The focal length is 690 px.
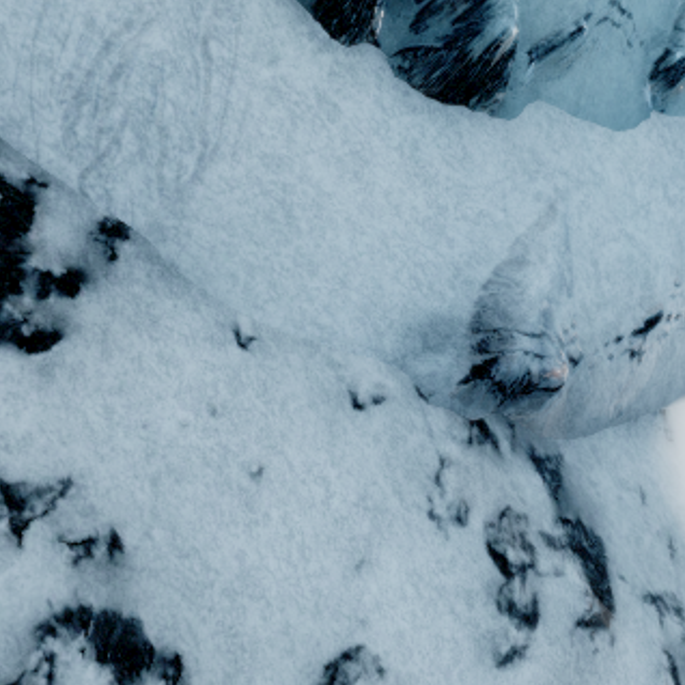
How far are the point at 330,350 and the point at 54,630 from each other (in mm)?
3400

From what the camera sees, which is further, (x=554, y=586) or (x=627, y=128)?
(x=627, y=128)

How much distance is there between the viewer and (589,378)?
8397 millimetres

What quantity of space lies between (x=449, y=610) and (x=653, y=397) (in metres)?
5.19

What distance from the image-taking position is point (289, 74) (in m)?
6.56

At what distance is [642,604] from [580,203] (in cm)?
462

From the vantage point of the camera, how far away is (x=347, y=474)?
6.02 meters

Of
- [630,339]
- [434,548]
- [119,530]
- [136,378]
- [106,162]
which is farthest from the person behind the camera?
[630,339]

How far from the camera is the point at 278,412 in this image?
5.88 meters

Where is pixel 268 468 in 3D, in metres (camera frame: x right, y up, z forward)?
(-0.63, -1.07, 5.61)

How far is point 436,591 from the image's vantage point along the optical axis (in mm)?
5996

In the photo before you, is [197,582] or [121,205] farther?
[121,205]

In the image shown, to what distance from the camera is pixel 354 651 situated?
5.28 meters

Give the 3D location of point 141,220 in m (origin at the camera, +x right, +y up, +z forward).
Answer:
(-1.67, 0.96, 5.73)

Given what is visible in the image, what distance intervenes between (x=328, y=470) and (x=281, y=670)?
1740 millimetres

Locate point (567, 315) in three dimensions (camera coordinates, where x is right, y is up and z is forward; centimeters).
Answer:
(249, 24, 806)

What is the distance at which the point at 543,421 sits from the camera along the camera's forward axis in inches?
309

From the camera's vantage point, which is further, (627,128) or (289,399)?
(627,128)

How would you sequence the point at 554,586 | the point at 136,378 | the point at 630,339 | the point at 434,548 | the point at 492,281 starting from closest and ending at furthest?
1. the point at 136,378
2. the point at 434,548
3. the point at 554,586
4. the point at 492,281
5. the point at 630,339

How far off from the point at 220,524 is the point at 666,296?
6.72 metres

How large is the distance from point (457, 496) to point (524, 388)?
156 centimetres

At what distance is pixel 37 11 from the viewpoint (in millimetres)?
5483

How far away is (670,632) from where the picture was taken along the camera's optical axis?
785cm
